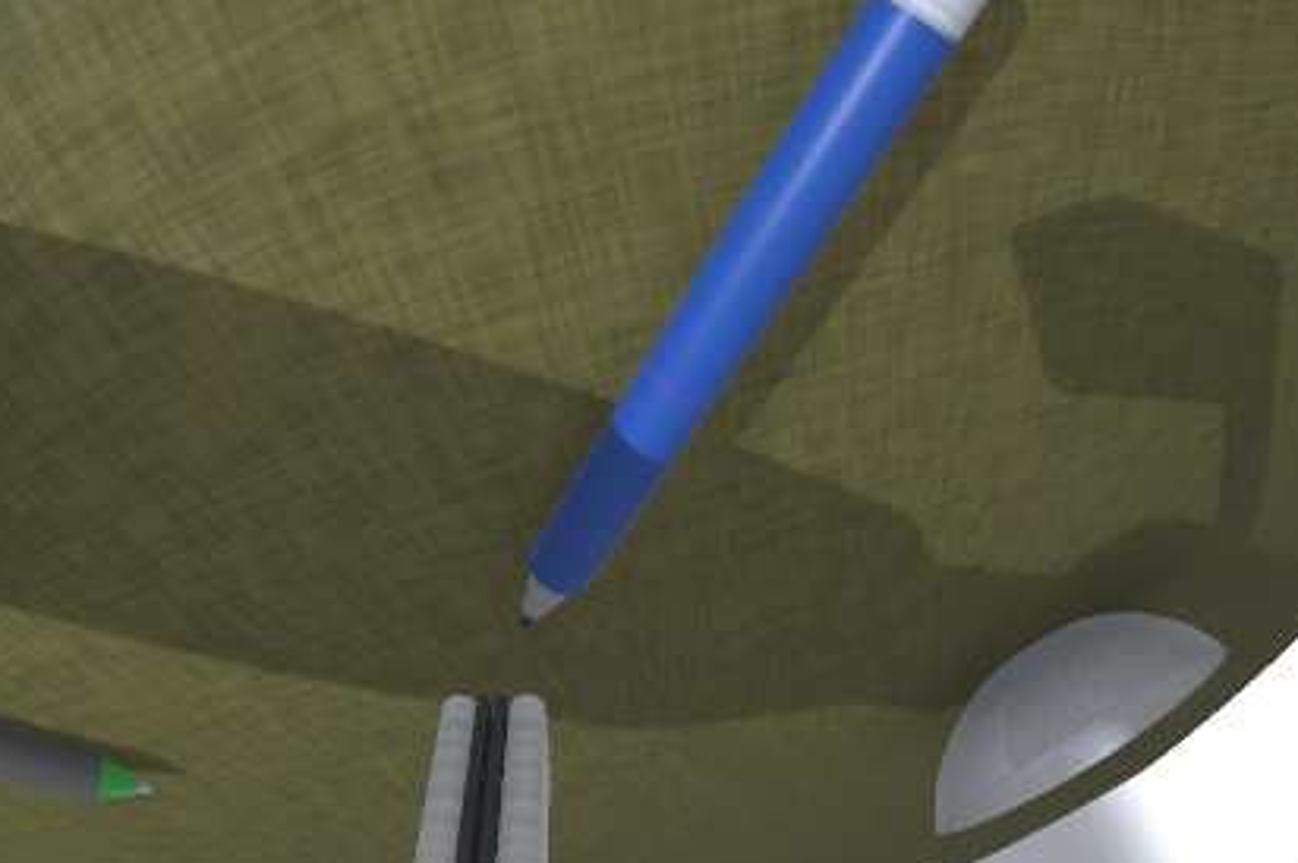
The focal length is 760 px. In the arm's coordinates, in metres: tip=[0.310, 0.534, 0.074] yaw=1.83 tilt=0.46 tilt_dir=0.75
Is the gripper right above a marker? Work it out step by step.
Marker: at (770, 240)
Spot straight below the gripper: (448, 488)
Gap right in the picture: about 0.040 m
Gap up in the picture: about 0.043 m
Picture right, in the arm's axes = (cos(yaw), sin(yaw)) = (cos(1.83), sin(1.83)) = (-0.256, 0.967)
Picture up, in the arm's axes = (-sin(yaw), cos(yaw)) = (-0.967, -0.256)
Move = gap right * picture right + gap up * picture up = 0.040 * (-0.256, 0.967) + 0.043 * (-0.967, -0.256) = (-0.052, 0.028) m
New position = tip + move = (0.310, 0.534) + (-0.052, 0.028) = (0.258, 0.562) m
Distance to move = sqrt((-0.052)^2 + 0.028^2) = 0.059 m
Lined up (within 0.02 m)? 0.059 >= 0.02, so no
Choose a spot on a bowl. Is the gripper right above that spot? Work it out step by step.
Bowl: at (1060, 703)
Spot straight below the gripper: (448, 488)
Gap right in the picture: about 0.172 m
Gap up in the picture: about -0.115 m
Picture right, in the arm's axes = (cos(yaw), sin(yaw)) = (cos(1.83), sin(1.83)) = (-0.256, 0.967)
Picture up, in the arm's axes = (-sin(yaw), cos(yaw)) = (-0.967, -0.256)
Move = gap right * picture right + gap up * picture up = 0.172 * (-0.256, 0.967) + (-0.115) * (-0.967, -0.256) = (0.067, 0.196) m
New position = tip + move = (0.310, 0.534) + (0.067, 0.196) = (0.377, 0.730) m
Distance to move = sqrt(0.067^2 + 0.196^2) = 0.207 m
Lined up (within 0.02 m)? 0.207 >= 0.02, so no
